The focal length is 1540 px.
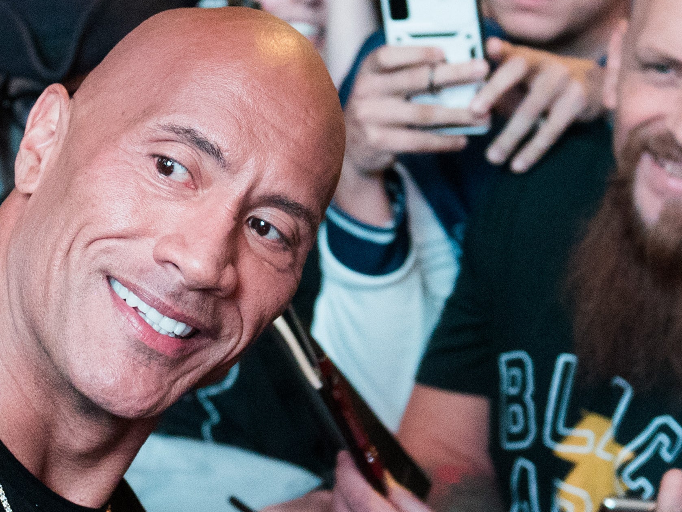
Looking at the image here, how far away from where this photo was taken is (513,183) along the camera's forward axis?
113 inches

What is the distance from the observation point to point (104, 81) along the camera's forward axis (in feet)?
4.97

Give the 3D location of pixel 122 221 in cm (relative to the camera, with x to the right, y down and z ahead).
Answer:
(-20, -3, 139)

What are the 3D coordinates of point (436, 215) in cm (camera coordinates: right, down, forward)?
(19, -8, 307)

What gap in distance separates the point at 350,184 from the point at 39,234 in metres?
1.43

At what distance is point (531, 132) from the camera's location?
295 centimetres

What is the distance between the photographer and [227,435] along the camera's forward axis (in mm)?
2562

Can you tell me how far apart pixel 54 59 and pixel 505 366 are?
96 cm

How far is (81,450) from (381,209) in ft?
4.79

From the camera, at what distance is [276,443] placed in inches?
97.5

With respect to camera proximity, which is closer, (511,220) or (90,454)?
(90,454)

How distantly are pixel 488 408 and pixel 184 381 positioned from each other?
1.45 metres

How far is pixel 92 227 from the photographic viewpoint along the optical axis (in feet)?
4.57

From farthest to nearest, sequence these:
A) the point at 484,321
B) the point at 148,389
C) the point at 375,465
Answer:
1. the point at 484,321
2. the point at 375,465
3. the point at 148,389

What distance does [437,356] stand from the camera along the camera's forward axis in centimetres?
280

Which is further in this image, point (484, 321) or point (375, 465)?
point (484, 321)

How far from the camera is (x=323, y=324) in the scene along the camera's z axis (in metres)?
2.92

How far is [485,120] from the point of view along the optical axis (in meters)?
2.76

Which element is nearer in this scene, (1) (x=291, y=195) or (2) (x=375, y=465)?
(1) (x=291, y=195)

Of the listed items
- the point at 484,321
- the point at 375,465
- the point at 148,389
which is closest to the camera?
the point at 148,389

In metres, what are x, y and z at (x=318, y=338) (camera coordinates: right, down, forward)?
(-0.04, 0.16, 2.92)

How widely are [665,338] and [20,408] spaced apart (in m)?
1.33

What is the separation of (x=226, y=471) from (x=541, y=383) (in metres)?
0.59
